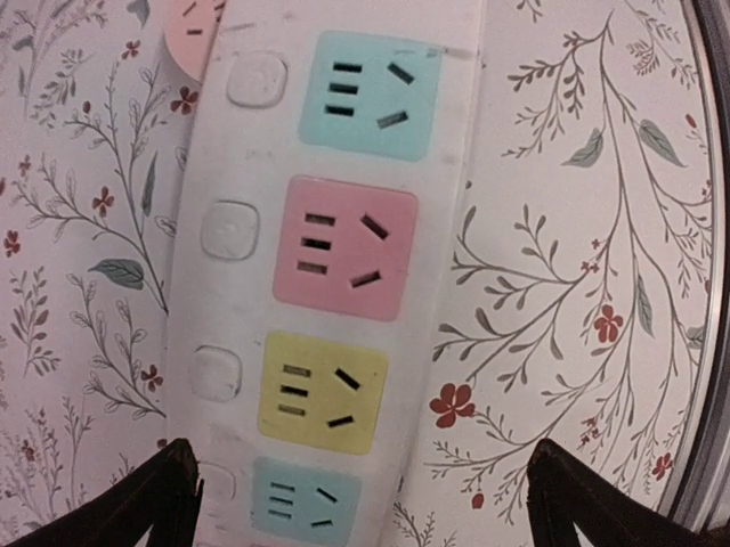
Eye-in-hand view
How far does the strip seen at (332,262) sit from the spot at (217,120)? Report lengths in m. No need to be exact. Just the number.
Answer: 0.05
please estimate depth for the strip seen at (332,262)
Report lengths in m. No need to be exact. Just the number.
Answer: 0.10
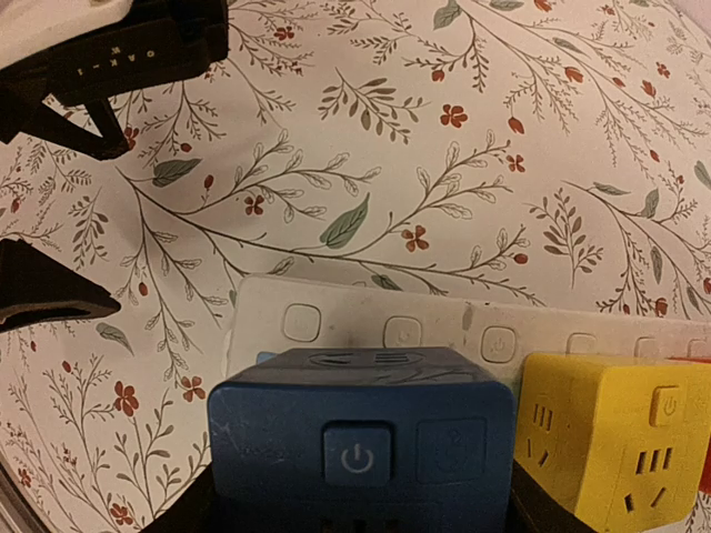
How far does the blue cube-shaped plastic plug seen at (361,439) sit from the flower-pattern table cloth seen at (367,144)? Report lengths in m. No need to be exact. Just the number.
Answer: 0.17
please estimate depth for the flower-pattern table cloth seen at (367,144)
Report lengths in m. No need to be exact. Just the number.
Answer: 0.20
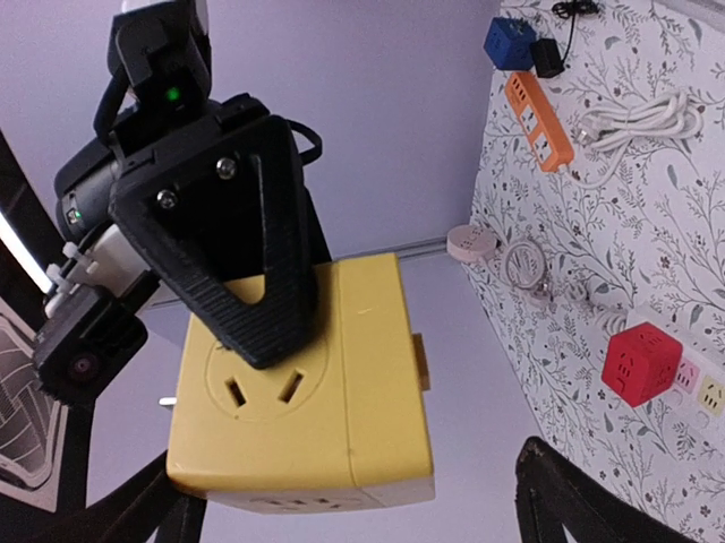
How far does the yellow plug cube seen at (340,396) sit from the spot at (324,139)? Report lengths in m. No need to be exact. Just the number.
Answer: 0.70
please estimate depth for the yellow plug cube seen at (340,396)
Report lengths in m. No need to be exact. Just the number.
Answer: 0.08
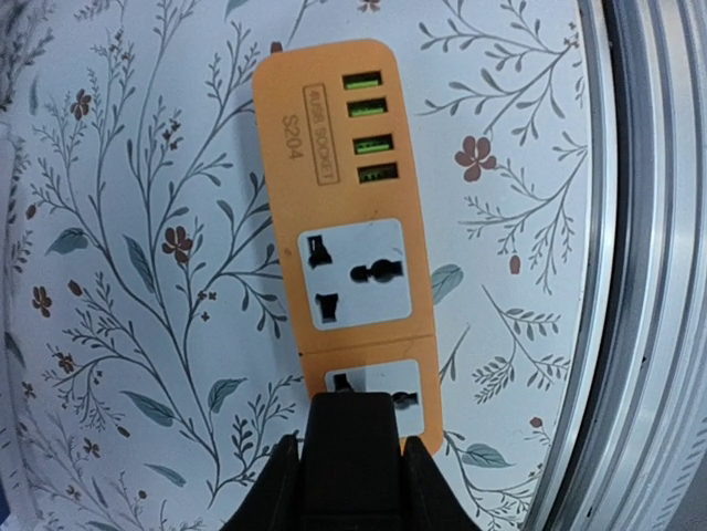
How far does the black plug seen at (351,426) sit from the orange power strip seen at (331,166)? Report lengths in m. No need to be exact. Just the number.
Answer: 0.08
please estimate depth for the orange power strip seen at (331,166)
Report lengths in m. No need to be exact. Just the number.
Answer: 0.12
